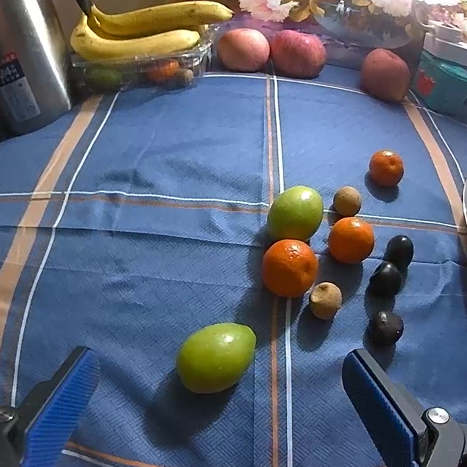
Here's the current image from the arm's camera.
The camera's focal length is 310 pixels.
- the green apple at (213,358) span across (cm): 4.9
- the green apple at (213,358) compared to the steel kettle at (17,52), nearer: green apple
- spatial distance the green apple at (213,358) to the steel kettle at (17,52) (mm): 375
